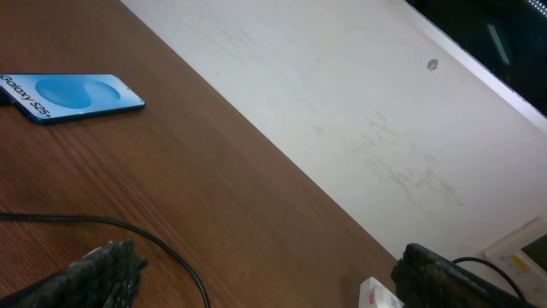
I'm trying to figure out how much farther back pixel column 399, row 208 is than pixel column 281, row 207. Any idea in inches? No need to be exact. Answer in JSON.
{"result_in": 5}

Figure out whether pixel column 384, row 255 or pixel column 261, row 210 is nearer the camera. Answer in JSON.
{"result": "pixel column 261, row 210"}

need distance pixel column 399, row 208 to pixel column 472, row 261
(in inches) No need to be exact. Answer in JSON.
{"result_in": 7}

